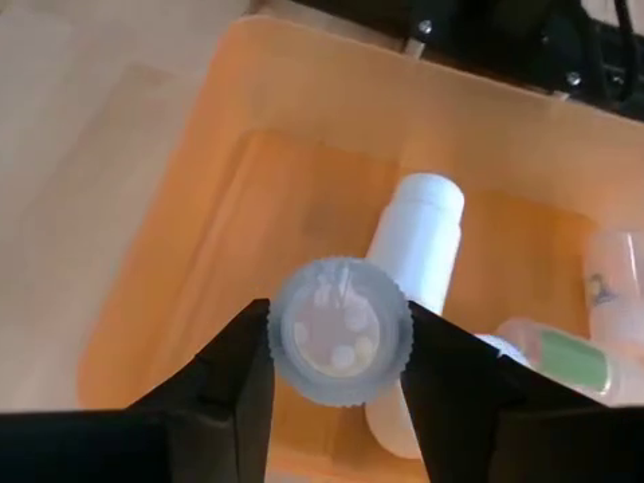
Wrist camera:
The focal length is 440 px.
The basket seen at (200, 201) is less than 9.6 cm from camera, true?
No.

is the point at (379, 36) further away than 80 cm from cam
No.

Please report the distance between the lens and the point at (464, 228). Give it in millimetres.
254 mm.

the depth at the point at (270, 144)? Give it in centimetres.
25.0 cm.

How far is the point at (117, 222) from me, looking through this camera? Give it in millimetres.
209 mm.

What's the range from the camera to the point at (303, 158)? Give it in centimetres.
25.1 cm.

